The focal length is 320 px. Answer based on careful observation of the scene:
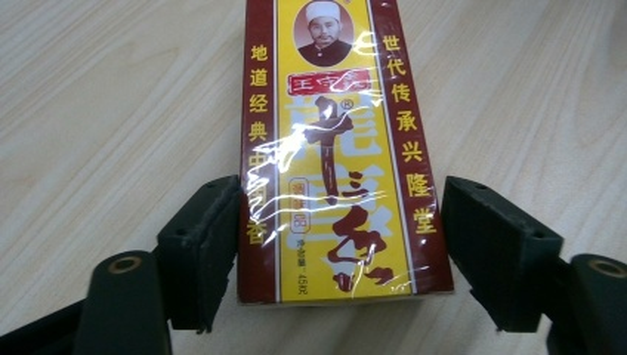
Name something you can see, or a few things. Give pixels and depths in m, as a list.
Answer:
- box (340, 148): 0.100 m

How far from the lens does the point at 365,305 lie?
0.351 feet

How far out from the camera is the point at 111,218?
0.123m

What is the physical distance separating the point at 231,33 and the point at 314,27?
53 mm

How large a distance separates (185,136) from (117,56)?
5.8cm

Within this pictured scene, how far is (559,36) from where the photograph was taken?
0.142m

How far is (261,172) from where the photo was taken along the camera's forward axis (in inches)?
3.48

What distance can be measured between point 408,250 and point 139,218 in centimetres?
10.0

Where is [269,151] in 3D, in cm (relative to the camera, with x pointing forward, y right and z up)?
(9.5, -1.3, 0.8)

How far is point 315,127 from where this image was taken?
103mm

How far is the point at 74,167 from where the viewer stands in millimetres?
131

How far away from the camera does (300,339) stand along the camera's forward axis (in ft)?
0.343

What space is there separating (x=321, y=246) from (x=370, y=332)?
39 mm

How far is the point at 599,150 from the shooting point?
122 millimetres

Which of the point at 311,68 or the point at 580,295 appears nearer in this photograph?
the point at 580,295

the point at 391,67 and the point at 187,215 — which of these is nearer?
the point at 187,215

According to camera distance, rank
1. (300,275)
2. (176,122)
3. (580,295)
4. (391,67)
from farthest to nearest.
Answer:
(176,122) > (391,67) > (300,275) > (580,295)

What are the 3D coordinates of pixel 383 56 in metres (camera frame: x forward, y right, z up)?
(0.109, 0.024, 0.041)
